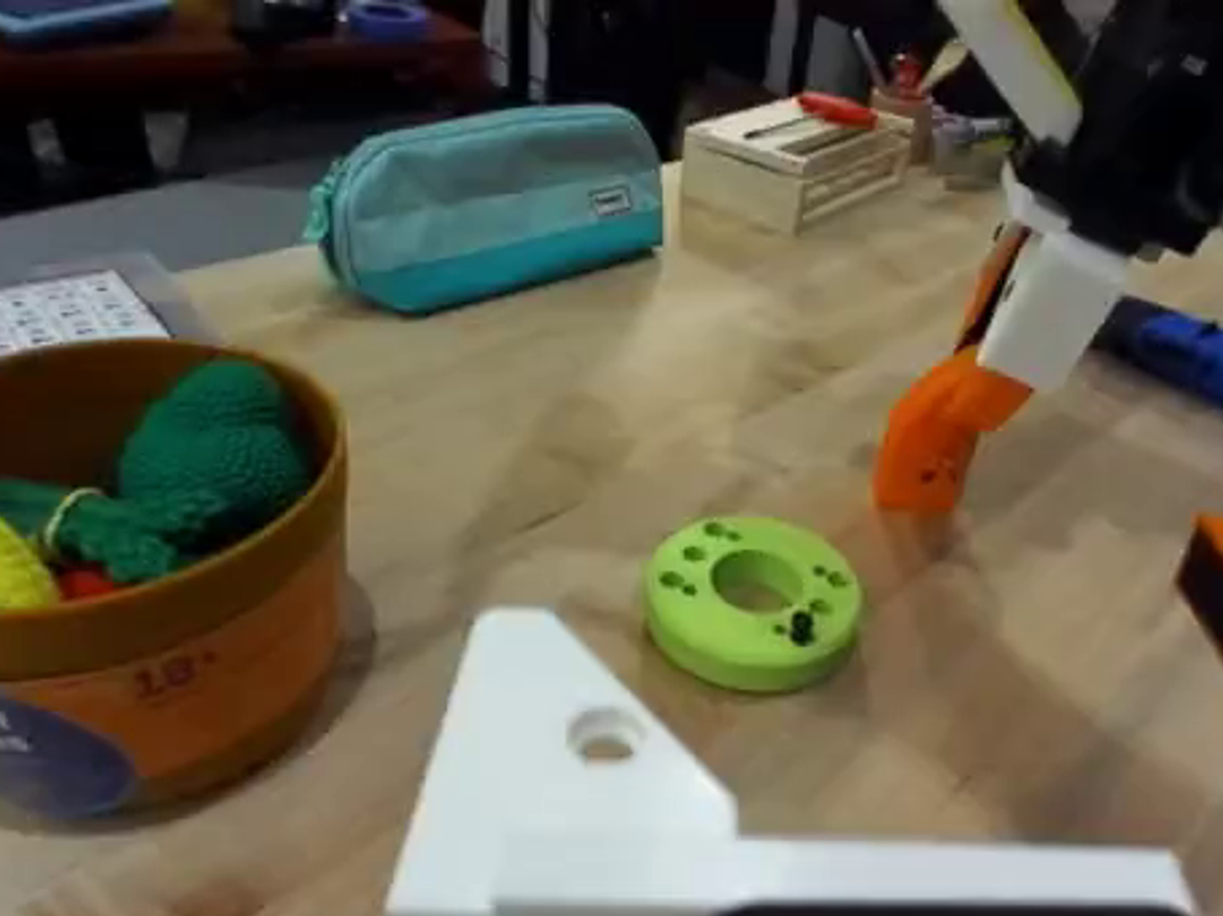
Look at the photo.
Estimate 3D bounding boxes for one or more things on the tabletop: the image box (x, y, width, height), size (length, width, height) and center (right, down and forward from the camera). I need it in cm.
- green round disc: [644, 517, 218, 175], [8.4, 7.9, 2.6], [5.6, 6.1, 39.3] cm

